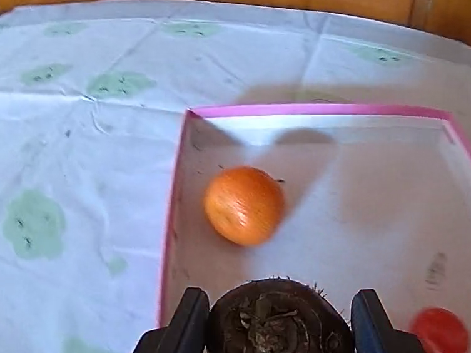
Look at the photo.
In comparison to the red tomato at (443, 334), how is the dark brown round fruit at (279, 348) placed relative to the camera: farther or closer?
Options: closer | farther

closer

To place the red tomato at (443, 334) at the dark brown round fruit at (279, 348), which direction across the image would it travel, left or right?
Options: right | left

left

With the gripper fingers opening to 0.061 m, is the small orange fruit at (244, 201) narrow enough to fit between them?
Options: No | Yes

Yes

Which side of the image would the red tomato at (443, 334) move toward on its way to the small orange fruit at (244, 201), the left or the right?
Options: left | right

left

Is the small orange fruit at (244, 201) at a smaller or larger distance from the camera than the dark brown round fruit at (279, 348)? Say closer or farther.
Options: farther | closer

farther

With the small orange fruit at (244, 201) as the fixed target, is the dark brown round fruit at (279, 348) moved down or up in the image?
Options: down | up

up

